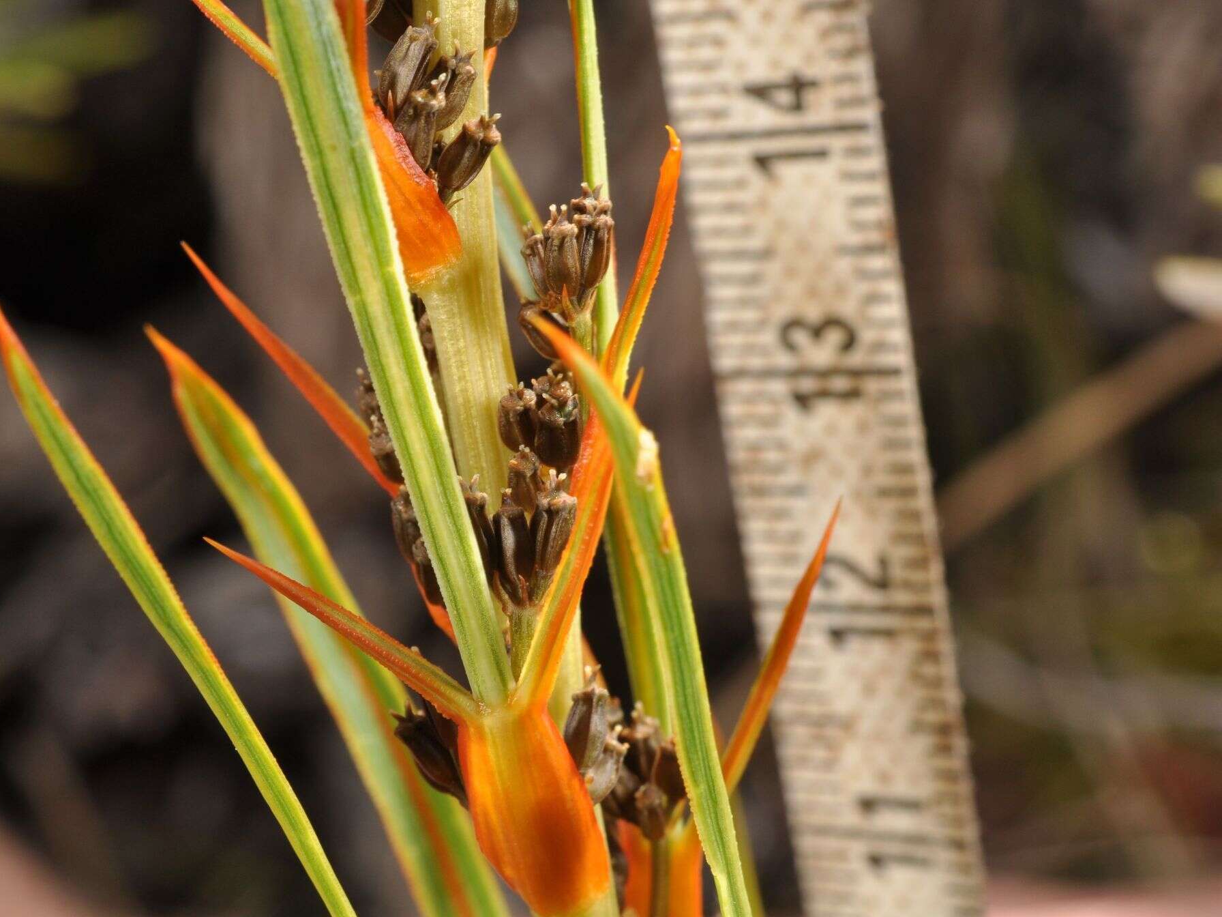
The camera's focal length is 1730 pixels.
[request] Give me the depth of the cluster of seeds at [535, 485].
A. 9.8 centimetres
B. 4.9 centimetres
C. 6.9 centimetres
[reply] C.
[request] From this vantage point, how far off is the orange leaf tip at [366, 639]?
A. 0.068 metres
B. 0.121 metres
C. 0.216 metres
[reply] A.
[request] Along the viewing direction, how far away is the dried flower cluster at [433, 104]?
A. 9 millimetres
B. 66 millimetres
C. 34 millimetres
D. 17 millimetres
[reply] B.
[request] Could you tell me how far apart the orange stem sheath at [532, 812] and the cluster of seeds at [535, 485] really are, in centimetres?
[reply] 1.3 centimetres
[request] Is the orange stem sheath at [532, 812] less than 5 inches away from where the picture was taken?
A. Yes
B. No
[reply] A.
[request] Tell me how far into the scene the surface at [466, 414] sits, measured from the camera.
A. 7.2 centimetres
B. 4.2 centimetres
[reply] A.
